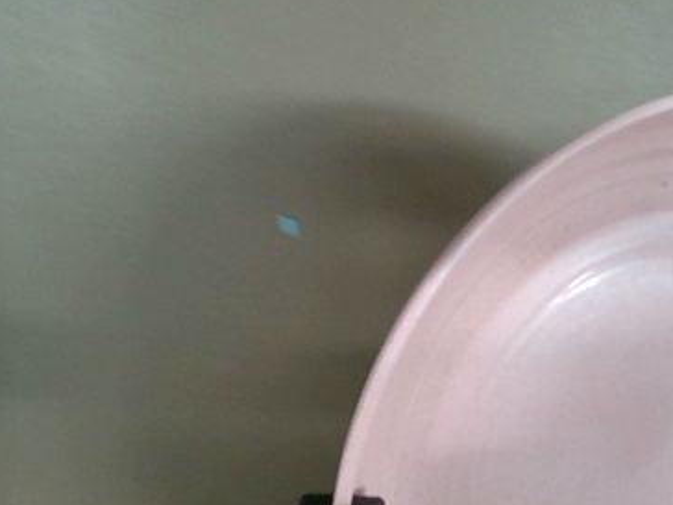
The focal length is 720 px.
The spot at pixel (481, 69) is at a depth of 28.5 centimeters.
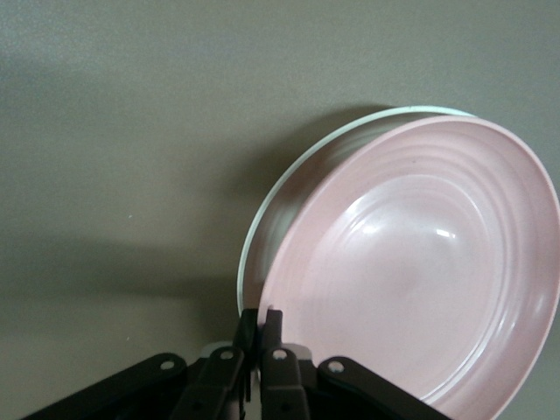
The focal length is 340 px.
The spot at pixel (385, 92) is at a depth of 18.6 centimeters.
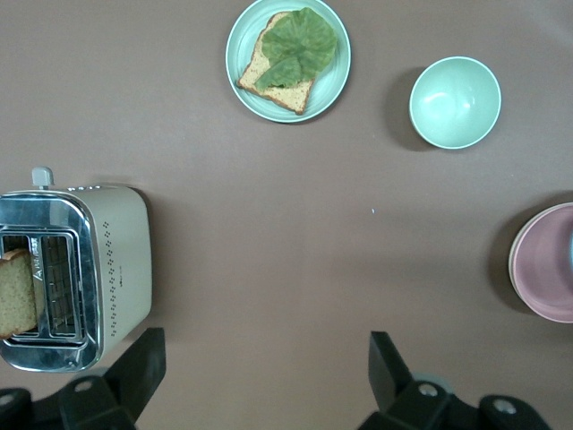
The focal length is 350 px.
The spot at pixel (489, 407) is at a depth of 9.7 centimeters.
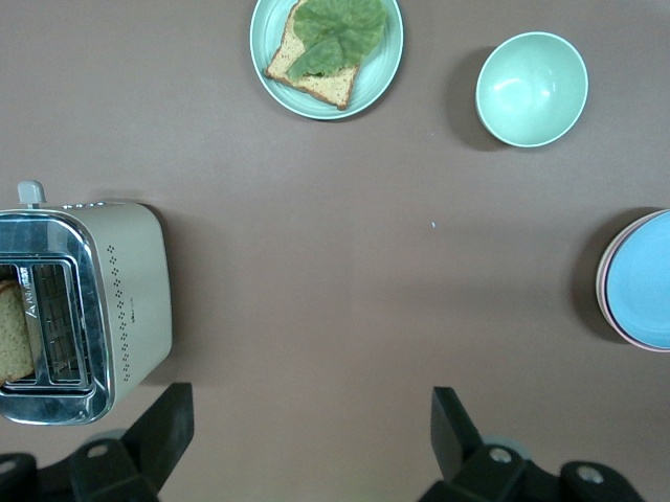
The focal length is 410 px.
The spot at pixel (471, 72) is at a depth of 53.9 centimeters.
